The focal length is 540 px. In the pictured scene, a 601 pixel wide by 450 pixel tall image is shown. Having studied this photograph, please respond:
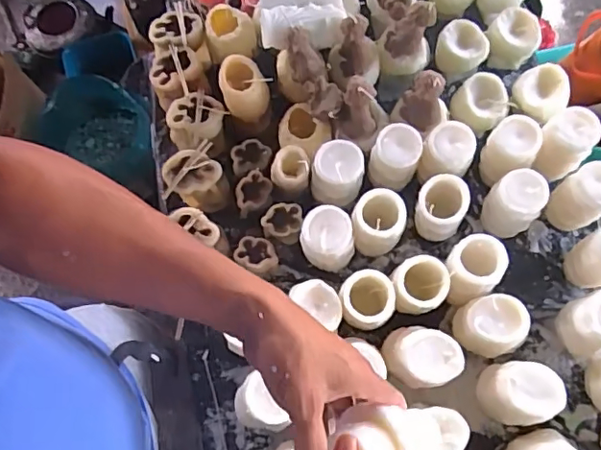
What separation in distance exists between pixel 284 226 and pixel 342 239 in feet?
0.276

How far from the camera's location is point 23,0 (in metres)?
1.508

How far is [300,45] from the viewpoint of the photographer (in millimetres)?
655

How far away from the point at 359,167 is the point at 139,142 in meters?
0.853

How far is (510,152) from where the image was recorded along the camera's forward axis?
2.095ft

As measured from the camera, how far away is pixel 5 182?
372 millimetres

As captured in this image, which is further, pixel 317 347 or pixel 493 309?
pixel 493 309

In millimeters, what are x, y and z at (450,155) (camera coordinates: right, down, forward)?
(184, -84, 651)

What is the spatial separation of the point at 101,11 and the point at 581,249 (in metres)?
1.399

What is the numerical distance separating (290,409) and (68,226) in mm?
200

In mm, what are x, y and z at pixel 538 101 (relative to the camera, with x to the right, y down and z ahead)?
(319, -165, 710)

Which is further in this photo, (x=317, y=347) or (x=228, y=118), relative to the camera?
(x=228, y=118)

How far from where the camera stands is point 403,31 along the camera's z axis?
2.302ft

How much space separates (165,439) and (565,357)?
0.948 metres

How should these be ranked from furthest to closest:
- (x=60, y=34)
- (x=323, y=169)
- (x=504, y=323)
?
(x=60, y=34) → (x=323, y=169) → (x=504, y=323)

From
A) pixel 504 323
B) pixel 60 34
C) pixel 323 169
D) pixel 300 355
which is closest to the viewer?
pixel 300 355

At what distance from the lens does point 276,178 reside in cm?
66.7

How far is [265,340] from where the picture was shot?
0.385m

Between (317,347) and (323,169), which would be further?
(323,169)

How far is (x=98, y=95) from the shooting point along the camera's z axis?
1.309 metres

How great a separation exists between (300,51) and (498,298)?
376 millimetres

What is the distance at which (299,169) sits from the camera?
2.147 ft

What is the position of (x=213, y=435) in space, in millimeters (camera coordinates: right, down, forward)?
(-105, 256, 657)
